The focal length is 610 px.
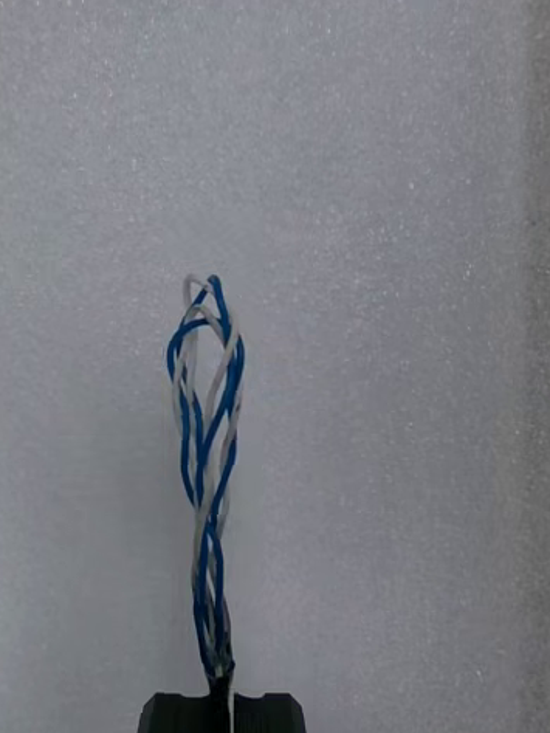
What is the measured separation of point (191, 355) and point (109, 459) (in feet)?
0.091

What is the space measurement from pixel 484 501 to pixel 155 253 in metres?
0.083

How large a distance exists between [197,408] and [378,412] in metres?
0.037

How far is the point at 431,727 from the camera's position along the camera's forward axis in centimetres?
13.3

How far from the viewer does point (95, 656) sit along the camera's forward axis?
128 mm

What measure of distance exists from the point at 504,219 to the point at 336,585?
3.17 inches

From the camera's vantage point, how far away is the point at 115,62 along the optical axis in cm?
11.7

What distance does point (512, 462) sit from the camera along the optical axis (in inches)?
5.01

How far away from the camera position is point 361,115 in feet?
0.392

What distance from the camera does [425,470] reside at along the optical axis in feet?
0.416

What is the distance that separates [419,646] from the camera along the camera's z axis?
5.14 inches

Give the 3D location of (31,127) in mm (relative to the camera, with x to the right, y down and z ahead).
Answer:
(-47, -46, 117)

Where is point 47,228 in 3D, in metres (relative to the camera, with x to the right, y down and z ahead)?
(-0.045, -0.027, 0.119)

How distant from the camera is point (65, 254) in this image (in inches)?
4.72

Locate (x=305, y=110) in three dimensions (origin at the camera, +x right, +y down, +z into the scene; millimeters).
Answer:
(6, -48, 119)

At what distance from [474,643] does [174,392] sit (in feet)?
0.277

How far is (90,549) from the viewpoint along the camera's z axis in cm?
12.6

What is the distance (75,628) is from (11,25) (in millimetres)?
122
